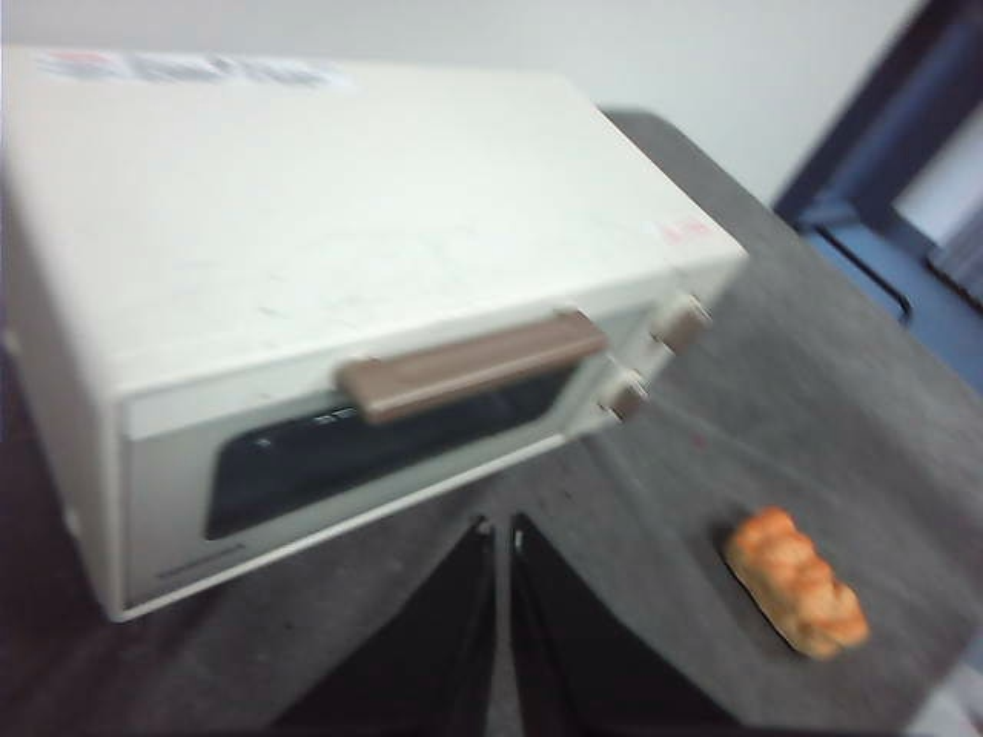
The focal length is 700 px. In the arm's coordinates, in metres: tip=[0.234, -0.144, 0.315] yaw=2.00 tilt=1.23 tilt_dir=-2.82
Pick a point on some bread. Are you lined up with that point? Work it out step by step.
Bread: pixel (797, 584)
Where the gripper would land if lowered vertically: below the image
Error right in the image ≈ 0.290 m
Error up in the image ≈ 0.194 m
Image right, in the arm's axes = (cos(yaw), sin(yaw)) = (cos(2.00), sin(2.00)) = (-0.416, 0.909)
Image up, in the arm's axes = (-sin(yaw), cos(yaw)) = (-0.909, -0.416)
Move = error right × image right + error up × image up = 0.290 × (-0.416, 0.909) + 0.194 × (-0.909, -0.416) = (-0.297, 0.183) m
New position = tip + move = (0.234, -0.144) + (-0.297, 0.183) = (-0.063, 0.039) m
Distance to move = √((-0.297)² + 0.183²) = 0.349 m
Lined up (within 0.02 m)? 0.349 ≥ 0.02, so no
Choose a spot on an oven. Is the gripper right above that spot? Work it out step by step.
Oven: pixel (355, 294)
Where the gripper would land if lowered vertically: below the image
Error right in the image ≈ -0.041 m
Error up in the image ≈ 0.161 m
Image right, in the arm's axes = (cos(yaw), sin(yaw)) = (cos(2.00), sin(2.00)) = (-0.416, 0.909)
Image up, in the arm's axes = (-sin(yaw), cos(yaw)) = (-0.909, -0.416)
Move = error right × image right + error up × image up = -0.041 × (-0.416, 0.909) + 0.161 × (-0.909, -0.416) = (-0.129, -0.104) m
New position = tip + move = (0.234, -0.144) + (-0.129, -0.104) = (0.105, -0.248) m
Distance to move = √((-0.129)² + (-0.104)²) = 0.166 m
Lined up (within 0.02 m)? 0.166 ≥ 0.02, so no
